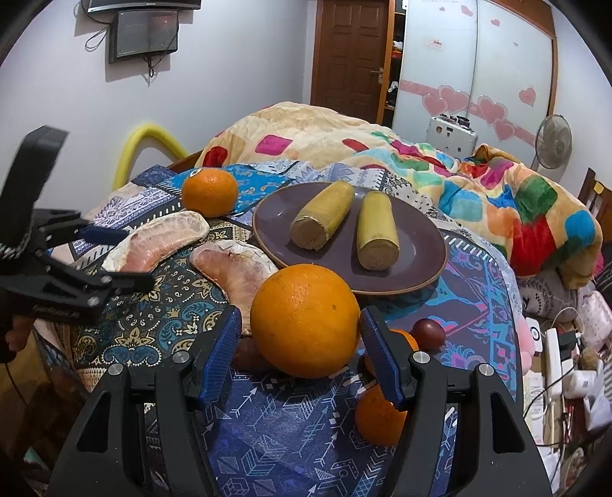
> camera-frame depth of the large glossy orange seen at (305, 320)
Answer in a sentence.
Along the camera's viewing axis, the large glossy orange seen at (305, 320) is 10.3 cm out.
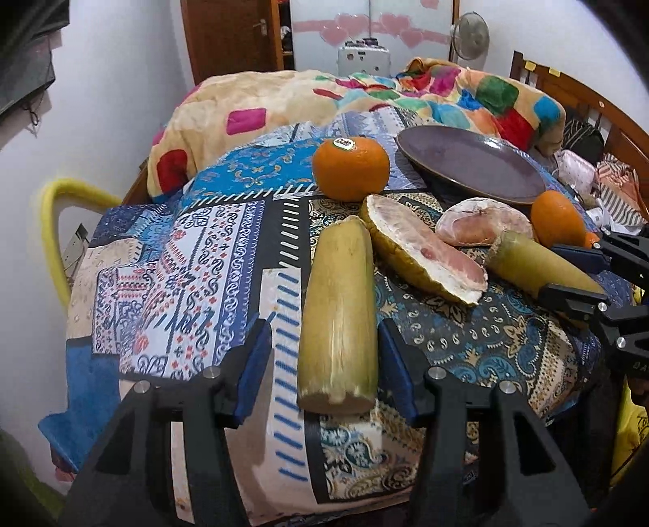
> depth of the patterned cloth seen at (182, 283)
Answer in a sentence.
Along the camera's viewing axis, the patterned cloth seen at (182, 283) is 16.3 cm out.
